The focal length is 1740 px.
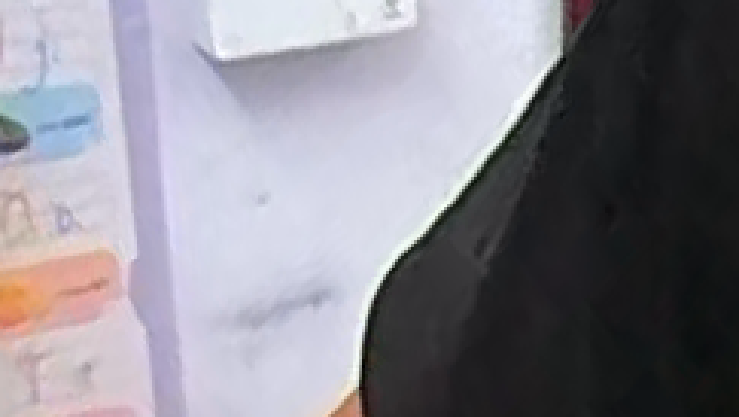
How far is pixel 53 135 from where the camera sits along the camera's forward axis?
69.9 cm

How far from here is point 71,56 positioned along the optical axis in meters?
0.69

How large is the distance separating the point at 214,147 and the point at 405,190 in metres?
0.09

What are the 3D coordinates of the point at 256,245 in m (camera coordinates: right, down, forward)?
(-0.047, 0.015, 0.727)

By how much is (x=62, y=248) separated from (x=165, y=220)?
4.3 centimetres

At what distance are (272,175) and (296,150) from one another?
0.054 ft

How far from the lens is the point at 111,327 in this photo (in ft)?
2.38

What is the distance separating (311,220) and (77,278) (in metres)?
0.10

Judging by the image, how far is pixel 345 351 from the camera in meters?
0.76

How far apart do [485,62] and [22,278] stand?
0.21 m

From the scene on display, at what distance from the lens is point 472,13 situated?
0.72m

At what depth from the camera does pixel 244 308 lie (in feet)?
2.42

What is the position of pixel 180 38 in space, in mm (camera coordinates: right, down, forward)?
(-75, -68, 694)

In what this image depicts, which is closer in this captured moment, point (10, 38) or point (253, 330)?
point (10, 38)

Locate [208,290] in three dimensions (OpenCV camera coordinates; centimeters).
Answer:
(-6.7, 3.4, 72.8)

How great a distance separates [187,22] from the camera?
0.69 metres

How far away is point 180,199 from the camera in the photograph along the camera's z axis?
2.327 ft

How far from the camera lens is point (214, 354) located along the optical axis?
742 mm

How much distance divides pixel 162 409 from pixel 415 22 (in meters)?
0.20
